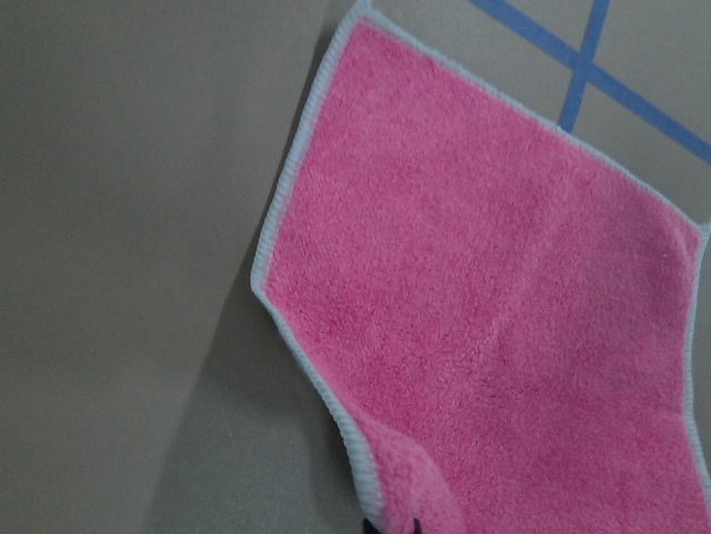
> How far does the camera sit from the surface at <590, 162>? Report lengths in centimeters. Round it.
Close to 26 cm.
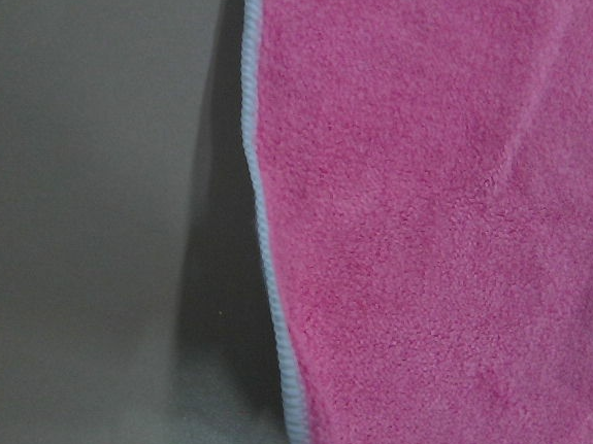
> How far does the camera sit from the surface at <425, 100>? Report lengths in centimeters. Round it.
Close to 19 cm.
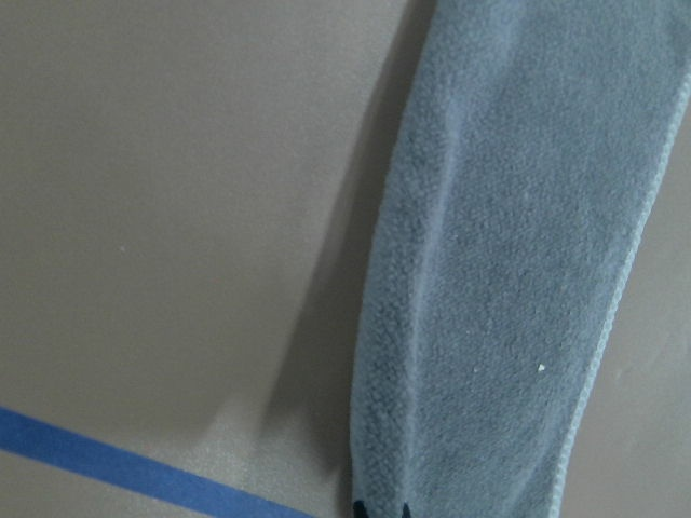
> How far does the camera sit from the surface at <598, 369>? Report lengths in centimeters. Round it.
Close to 21 cm.
